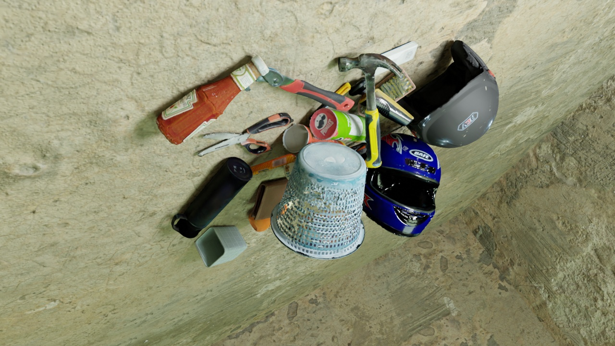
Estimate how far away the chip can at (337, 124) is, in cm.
107.0
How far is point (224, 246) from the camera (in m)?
1.238
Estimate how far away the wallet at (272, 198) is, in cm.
122.7
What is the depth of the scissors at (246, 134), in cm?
94.0
